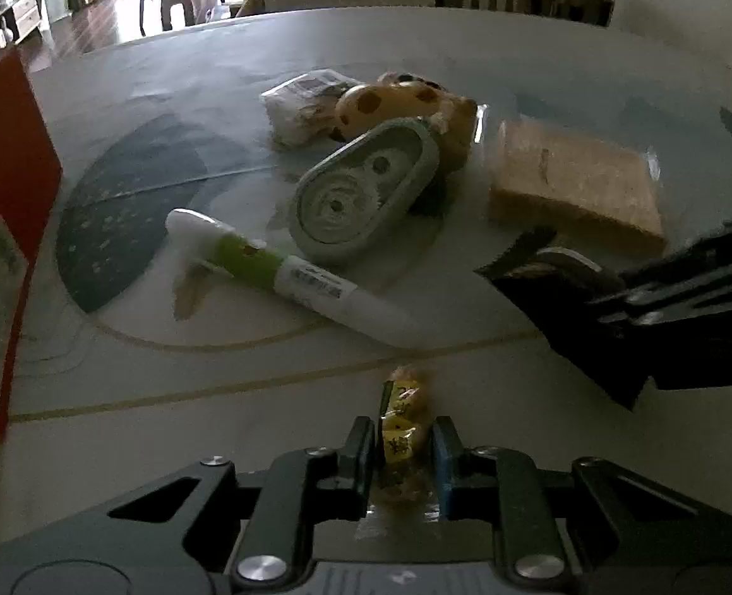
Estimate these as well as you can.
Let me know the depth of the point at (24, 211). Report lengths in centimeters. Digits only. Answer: 22.0
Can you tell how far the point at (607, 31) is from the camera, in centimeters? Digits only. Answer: 48.6
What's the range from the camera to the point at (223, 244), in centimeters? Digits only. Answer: 19.9
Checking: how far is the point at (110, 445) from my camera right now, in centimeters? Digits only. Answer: 15.4
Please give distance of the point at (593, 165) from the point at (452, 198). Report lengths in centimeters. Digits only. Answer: 8.1
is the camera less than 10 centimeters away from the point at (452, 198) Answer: no
